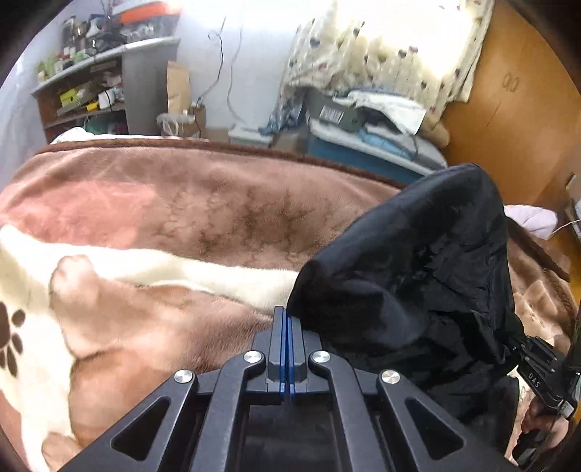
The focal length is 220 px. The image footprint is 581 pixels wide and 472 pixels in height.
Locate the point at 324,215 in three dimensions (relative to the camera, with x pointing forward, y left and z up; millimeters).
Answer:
(336, -55, 58)

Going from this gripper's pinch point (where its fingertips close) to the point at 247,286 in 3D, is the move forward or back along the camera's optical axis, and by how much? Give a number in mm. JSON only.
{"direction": "forward", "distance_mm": 129}

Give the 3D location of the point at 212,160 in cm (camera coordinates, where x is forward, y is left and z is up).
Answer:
(35.4, 13.3, 16.4)

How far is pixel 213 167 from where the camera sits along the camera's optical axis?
0.345 metres

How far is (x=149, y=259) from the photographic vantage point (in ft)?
0.765

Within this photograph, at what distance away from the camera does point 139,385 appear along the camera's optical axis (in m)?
0.162

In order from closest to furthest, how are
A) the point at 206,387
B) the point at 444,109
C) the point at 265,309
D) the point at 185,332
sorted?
the point at 206,387 → the point at 185,332 → the point at 265,309 → the point at 444,109

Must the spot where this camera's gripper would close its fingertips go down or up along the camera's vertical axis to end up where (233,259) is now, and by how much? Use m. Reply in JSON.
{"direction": "up", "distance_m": 0.028}

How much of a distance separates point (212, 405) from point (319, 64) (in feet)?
3.686

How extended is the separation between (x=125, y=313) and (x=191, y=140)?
0.336 metres

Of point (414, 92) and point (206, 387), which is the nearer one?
point (206, 387)

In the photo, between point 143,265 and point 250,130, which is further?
point 250,130

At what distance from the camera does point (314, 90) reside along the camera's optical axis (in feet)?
2.623

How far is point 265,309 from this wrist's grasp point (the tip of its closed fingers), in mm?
125

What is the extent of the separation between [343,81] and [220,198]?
1.002 metres

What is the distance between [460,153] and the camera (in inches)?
30.48

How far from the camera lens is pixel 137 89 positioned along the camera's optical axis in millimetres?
564

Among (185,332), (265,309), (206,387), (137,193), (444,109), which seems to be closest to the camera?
(206,387)

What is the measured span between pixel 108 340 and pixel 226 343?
141mm

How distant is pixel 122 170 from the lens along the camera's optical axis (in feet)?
0.988

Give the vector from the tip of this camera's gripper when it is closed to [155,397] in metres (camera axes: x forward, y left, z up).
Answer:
(-0.078, 0.043, -0.012)

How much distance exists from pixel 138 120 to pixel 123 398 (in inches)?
39.42

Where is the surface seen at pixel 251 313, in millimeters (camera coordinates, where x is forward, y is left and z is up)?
(243, 41, -67)

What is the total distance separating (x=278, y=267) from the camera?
28.6 cm

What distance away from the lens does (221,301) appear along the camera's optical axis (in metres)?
0.241

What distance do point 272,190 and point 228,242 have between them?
0.109 meters

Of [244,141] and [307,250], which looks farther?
[244,141]
